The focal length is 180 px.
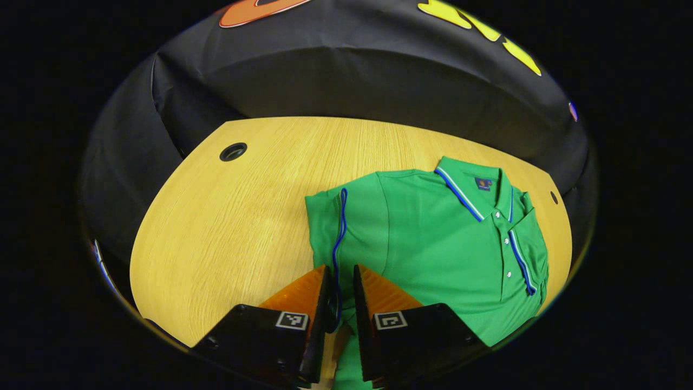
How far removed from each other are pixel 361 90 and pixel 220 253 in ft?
1.133

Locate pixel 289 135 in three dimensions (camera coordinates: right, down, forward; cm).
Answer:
(-9.5, -12.2, 26.7)

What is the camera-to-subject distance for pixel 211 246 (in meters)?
0.140

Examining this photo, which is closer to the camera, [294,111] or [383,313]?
[383,313]

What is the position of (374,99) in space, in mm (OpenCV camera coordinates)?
(55, -207, 266)

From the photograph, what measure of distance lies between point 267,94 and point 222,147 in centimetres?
14.9

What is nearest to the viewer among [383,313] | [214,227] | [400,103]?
[383,313]

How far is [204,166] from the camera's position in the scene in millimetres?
218

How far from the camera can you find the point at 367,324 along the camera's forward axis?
63mm

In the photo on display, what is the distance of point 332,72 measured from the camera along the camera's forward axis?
22.4 cm

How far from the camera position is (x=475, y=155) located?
0.856 ft

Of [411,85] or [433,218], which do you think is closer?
[433,218]

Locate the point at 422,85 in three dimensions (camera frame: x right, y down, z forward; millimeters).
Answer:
(138, -229, 222)

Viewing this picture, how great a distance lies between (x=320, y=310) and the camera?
7.4 centimetres

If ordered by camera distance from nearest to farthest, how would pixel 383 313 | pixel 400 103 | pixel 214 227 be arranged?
1. pixel 383 313
2. pixel 214 227
3. pixel 400 103

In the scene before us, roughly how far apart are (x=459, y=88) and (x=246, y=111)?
1.466 ft

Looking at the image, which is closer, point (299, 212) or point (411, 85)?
point (299, 212)

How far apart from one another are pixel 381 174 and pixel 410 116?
0.188 meters

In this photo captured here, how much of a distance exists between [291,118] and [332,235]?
28.8 cm

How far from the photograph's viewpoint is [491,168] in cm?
22.8

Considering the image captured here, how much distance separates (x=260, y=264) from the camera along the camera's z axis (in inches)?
5.36

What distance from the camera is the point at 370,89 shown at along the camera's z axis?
0.249m

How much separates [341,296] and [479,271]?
0.144m
